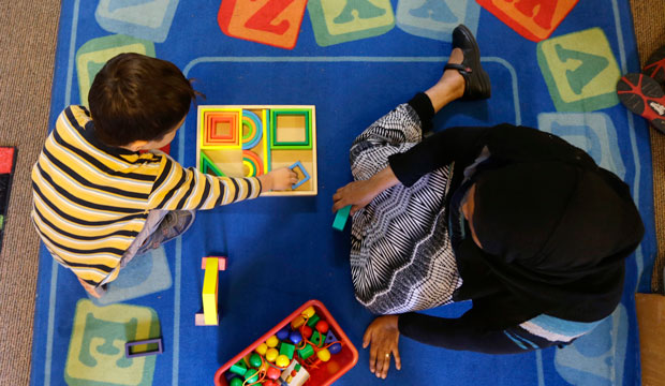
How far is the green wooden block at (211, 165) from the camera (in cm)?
111.0
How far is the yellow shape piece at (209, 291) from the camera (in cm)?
102.5
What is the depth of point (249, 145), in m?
1.12
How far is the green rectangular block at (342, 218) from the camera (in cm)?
108.8
